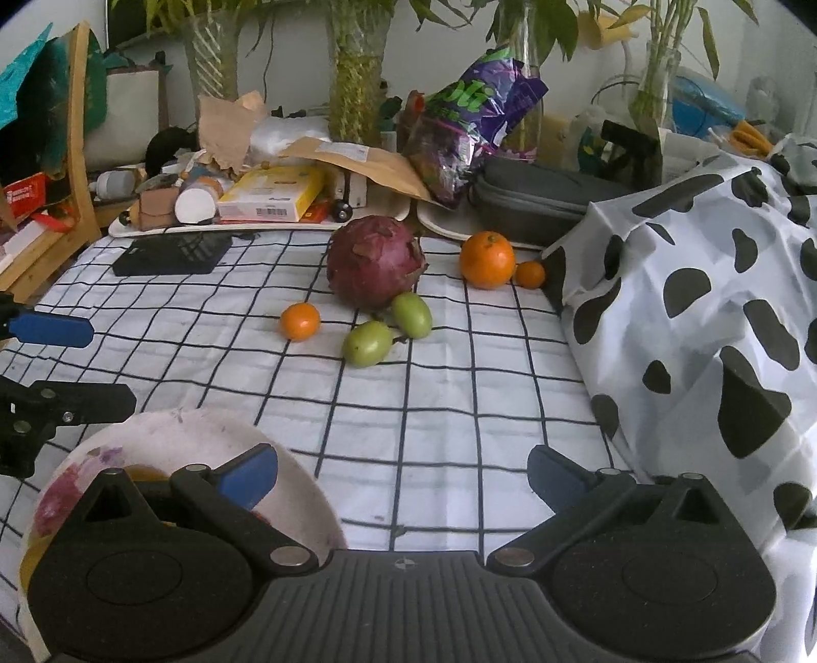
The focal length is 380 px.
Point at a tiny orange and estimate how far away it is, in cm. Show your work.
Position in the image: (299, 323)
Endpoints: (285, 336), (314, 307)
Size in the image = √((314 − 285)² + (336 − 307)²) = 41 px
Actual size ≈ 3.1 cm
Depth = focal length × actual size ÷ size in the image = 380 × 3.1 ÷ 41 = 28.7 cm
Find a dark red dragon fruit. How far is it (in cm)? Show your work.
Position in the image: (376, 261)
Endpoints: (332, 290), (411, 232)
Size in the image = √((411 − 332)² + (290 − 232)²) = 98 px
Actual size ≈ 7.6 cm
Depth = focal length × actual size ÷ size in the image = 380 × 7.6 ÷ 98 = 29.5 cm
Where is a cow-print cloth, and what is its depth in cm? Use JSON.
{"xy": [682, 291], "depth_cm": 24.3}
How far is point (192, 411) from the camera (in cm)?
19.6
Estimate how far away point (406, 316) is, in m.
0.284
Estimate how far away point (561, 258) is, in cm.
34.2
